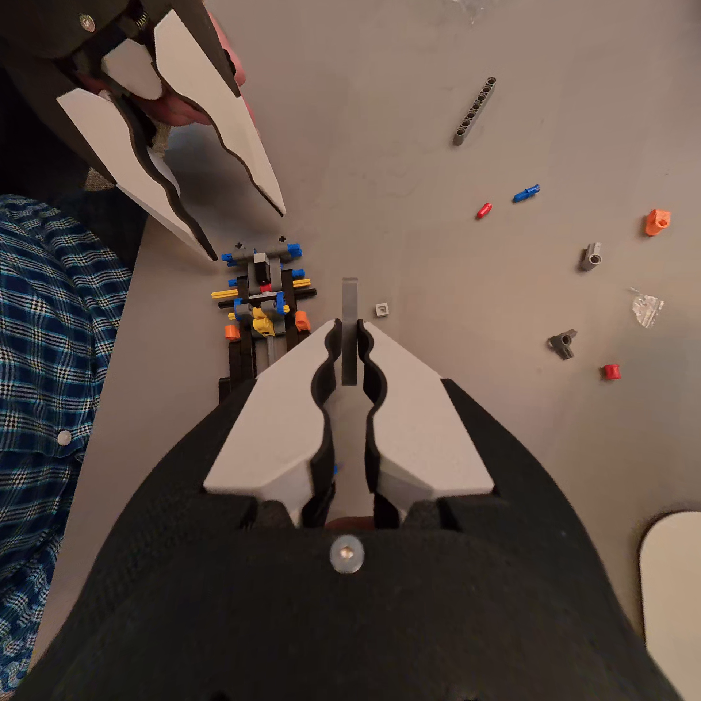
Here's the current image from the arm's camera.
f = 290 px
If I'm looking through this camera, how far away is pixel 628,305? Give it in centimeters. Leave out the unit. 18
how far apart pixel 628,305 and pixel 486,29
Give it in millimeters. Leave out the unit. 246
